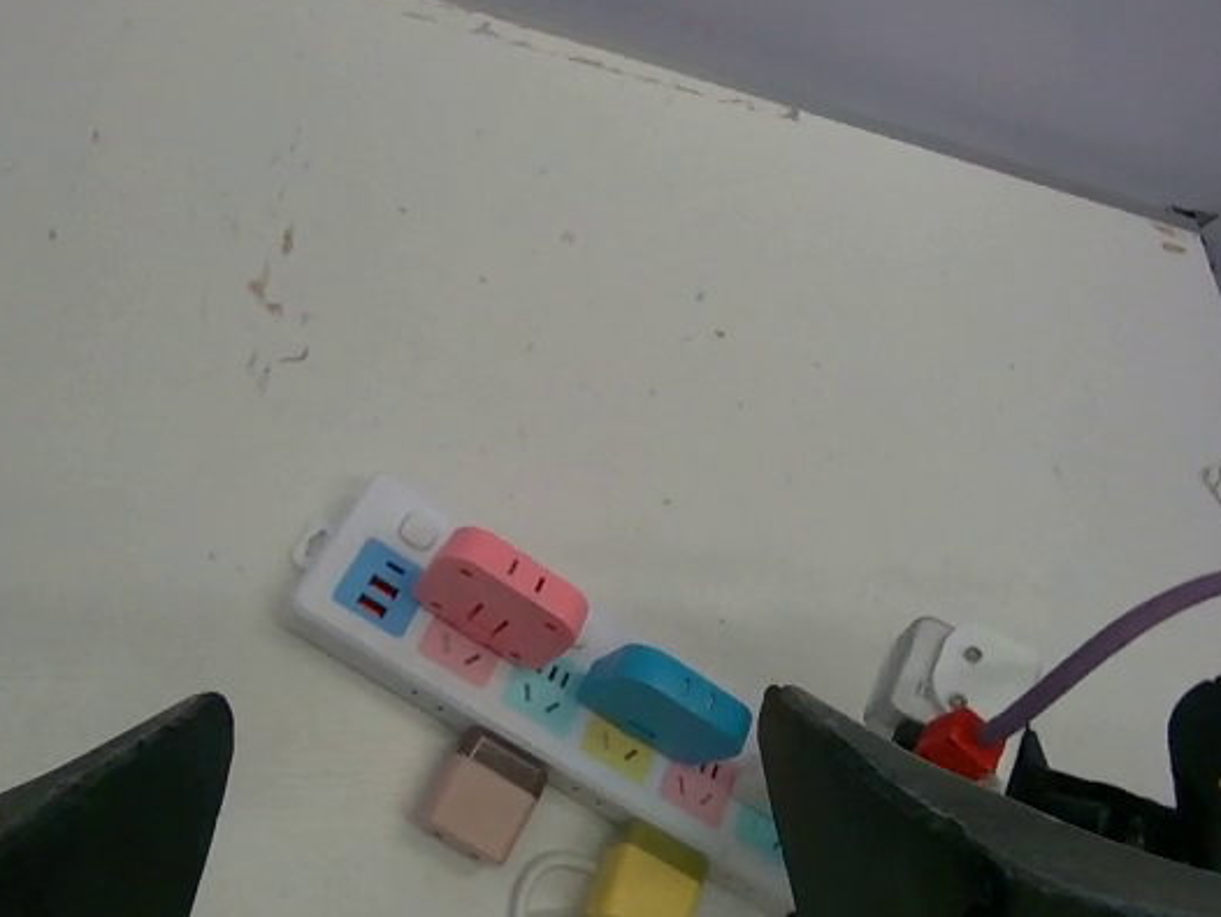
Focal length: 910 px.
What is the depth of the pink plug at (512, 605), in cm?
36.4
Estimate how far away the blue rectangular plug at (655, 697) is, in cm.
37.5
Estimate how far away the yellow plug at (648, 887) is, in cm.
40.1
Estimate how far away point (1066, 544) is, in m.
0.603
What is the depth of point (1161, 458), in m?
0.677
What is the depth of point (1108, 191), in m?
0.799
